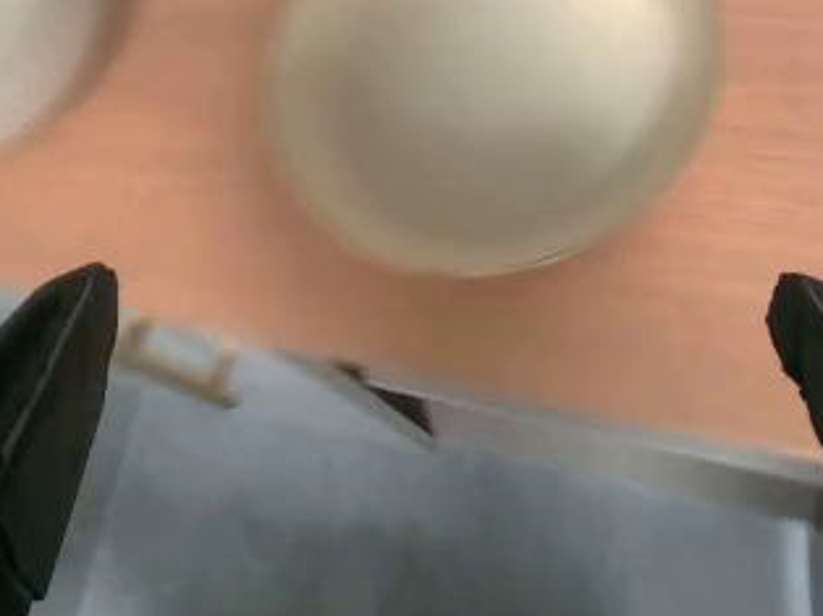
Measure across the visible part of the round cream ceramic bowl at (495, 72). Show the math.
Real span ≈ 15.2 cm
Endpoints: (273, 72), (719, 72)
Span in pixels = 719 - 273 = 446 px
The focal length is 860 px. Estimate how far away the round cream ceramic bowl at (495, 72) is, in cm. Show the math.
Depth = focal length * real span / span in pixels = 860 * 15.2 / 446 = 29.3 cm
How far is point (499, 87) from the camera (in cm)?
29.6
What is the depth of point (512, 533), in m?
1.008
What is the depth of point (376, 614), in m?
1.021
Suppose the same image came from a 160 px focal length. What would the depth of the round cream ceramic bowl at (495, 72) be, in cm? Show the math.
Depth = focal length * real span / span in pixels = 160 * 15.2 / 446 = 5.5 cm
